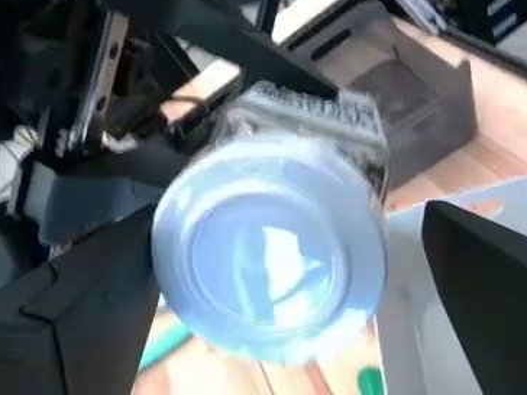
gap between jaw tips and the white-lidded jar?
Estimated at 2.6 cm.

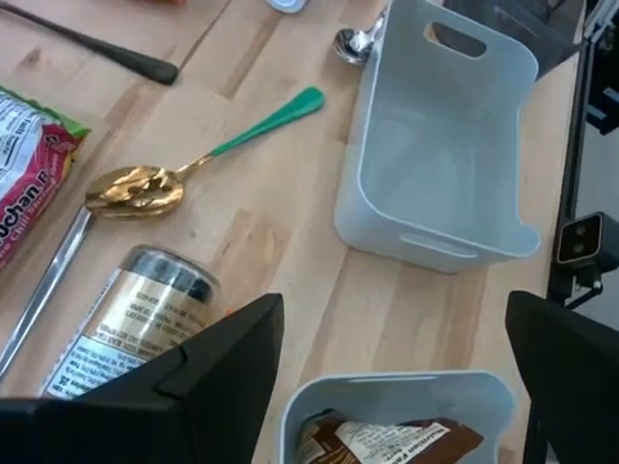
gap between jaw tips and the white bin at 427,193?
Estimated at 26.3 cm.

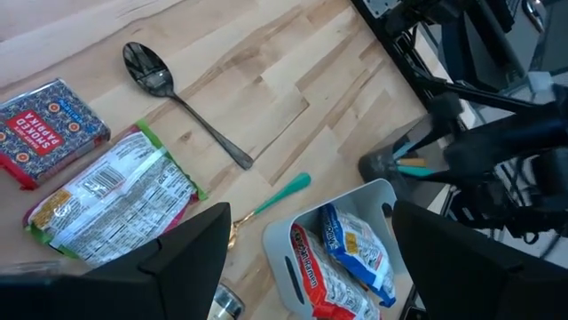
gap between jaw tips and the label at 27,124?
Estimated at 27.1 cm.

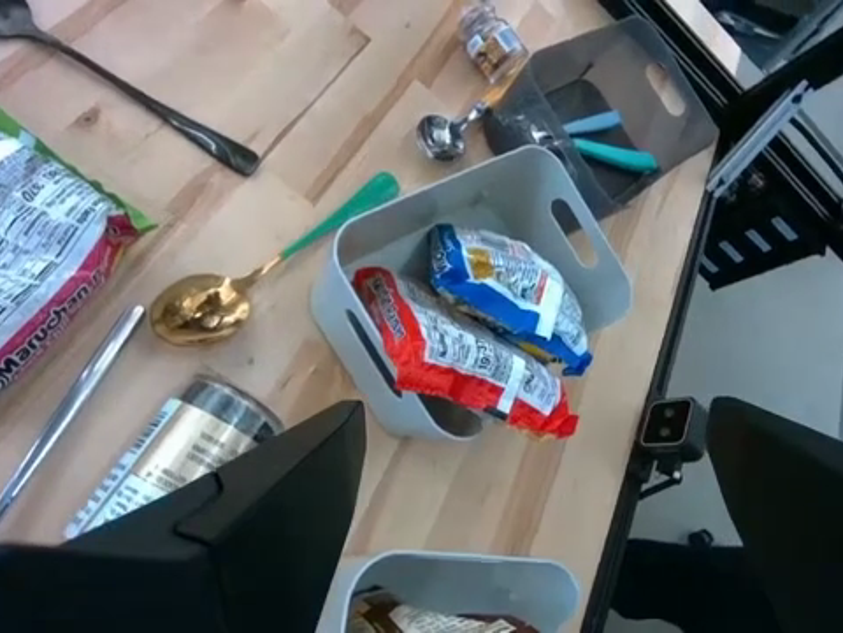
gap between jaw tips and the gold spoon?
Estimated at 25.7 cm.

